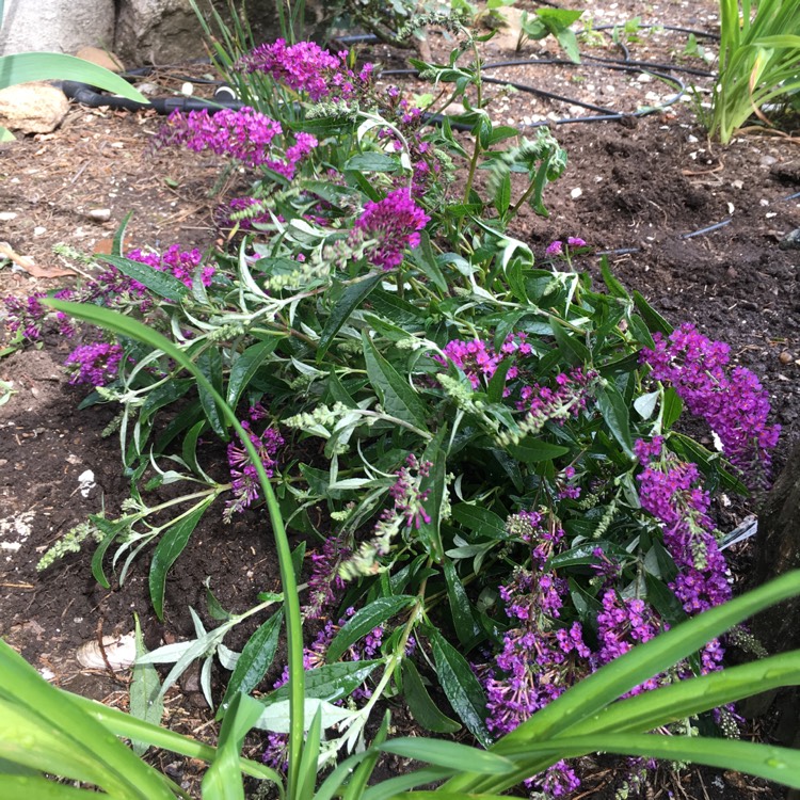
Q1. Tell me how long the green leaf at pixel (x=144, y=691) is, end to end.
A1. 0.101 meters.

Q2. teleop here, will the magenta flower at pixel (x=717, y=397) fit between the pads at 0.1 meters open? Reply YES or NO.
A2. YES.

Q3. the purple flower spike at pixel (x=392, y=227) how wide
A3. 0.043 meters.

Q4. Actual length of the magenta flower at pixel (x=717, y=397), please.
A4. 0.124 meters.

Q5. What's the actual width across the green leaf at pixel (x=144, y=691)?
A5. 0.023 meters.

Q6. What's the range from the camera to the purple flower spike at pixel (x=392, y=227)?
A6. 0.740 meters.

